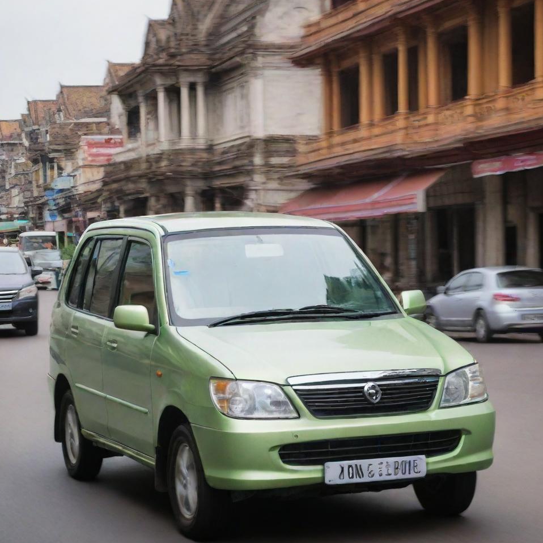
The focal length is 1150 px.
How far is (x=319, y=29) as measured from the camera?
129ft

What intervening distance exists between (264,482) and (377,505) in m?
1.46

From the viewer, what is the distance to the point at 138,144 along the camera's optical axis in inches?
2346

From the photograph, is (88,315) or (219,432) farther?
(88,315)

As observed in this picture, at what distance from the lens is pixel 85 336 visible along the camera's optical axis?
7541 mm

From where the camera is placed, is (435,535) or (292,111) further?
(292,111)

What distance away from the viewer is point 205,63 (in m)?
51.8

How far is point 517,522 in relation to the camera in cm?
620

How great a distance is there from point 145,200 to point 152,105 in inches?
222

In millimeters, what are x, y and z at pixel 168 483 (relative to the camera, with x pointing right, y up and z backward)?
(-542, -1118, -6062)

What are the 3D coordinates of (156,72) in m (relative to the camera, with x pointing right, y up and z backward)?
(-5.48, 9.44, -54.66)

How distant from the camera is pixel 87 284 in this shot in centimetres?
805

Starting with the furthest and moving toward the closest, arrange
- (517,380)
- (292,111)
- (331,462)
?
1. (292,111)
2. (517,380)
3. (331,462)

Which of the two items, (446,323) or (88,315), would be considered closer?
(88,315)

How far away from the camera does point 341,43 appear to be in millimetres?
37602

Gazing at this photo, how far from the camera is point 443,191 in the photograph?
32.9 metres

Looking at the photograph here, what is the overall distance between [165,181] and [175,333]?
1870 inches

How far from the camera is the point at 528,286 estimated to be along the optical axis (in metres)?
21.2

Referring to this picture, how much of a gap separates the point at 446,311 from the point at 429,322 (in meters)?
2.34

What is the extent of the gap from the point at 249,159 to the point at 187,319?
135 ft

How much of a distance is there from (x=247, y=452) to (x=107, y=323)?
2.11 metres

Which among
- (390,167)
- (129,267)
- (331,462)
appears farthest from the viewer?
(390,167)

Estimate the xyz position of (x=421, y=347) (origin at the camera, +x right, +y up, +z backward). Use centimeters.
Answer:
(77, -39, -588)
